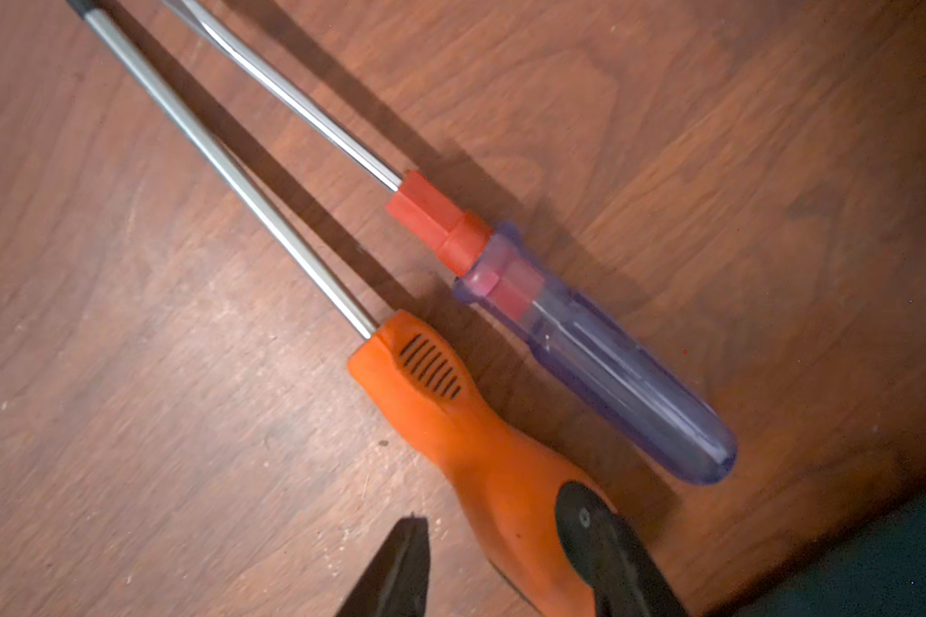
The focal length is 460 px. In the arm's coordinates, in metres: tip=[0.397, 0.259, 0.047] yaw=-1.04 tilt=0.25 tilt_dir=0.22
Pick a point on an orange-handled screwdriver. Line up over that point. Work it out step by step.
Orange-handled screwdriver: pixel (506, 474)
Where the gripper would land: (519, 520)
Error right in the picture ≈ -0.003 m
Error up in the picture ≈ 0.007 m
Picture right, in the arm's axes = (cos(yaw), sin(yaw)) = (cos(-1.04), sin(-1.04)) = (0.506, -0.862)
Picture up, in the arm's axes = (-sin(yaw), cos(yaw)) = (0.862, 0.506)
Move = error right · picture right + error up · picture up = -0.003 · (0.506, -0.862) + 0.007 · (0.862, 0.506) = (0.005, 0.006) m
New position = tip + move = (0.397, 0.259) + (0.005, 0.006) = (0.402, 0.265) m
Length of the move = √(0.005² + 0.006²) = 0.008 m
Lined up before moving (within 0.02 m)? 0.008 < 0.02, so yes
